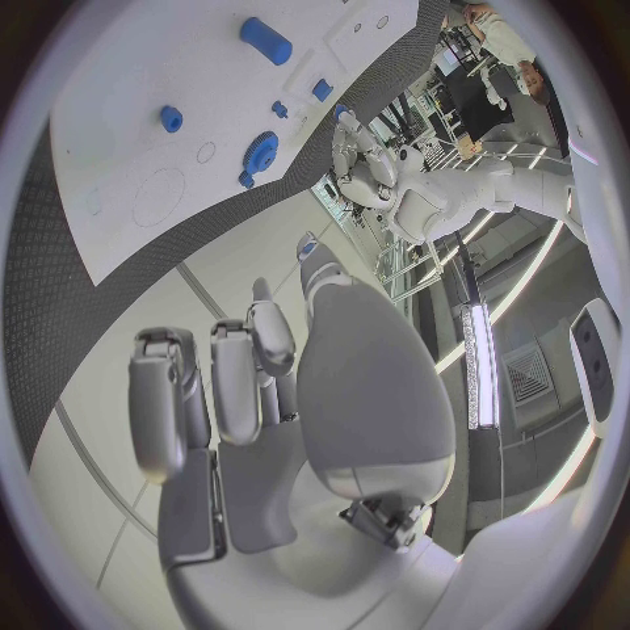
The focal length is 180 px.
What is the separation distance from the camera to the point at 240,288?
1.088 m

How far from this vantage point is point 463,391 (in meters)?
1.759

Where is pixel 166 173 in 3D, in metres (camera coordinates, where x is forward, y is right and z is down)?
(0.119, -0.140, -0.111)

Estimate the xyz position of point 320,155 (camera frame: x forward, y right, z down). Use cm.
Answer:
(46.8, 3.7, -39.7)

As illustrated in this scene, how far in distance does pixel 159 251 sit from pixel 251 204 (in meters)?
0.248

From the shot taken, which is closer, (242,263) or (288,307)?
(242,263)

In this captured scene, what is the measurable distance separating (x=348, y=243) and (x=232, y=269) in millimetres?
954

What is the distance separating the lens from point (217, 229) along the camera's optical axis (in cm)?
33.5

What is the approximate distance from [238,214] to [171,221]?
0.701 feet

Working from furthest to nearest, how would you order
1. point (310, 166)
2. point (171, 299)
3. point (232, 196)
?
point (171, 299)
point (310, 166)
point (232, 196)

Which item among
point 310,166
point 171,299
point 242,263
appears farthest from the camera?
point 242,263

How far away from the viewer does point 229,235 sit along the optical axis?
993 millimetres

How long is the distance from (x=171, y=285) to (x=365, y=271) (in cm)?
149.4

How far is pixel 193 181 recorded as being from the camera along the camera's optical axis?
164mm

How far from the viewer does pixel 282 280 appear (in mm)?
1304

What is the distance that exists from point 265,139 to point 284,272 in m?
1.110

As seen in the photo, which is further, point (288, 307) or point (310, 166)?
point (288, 307)

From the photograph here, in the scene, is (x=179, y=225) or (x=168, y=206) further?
(x=179, y=225)

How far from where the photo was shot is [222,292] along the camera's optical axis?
0.999 m

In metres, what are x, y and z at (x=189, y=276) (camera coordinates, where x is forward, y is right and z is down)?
(0.837, -0.653, -0.170)

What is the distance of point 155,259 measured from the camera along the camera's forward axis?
0.664 feet

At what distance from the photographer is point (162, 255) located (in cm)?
21.3

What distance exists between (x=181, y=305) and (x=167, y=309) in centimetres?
8.7
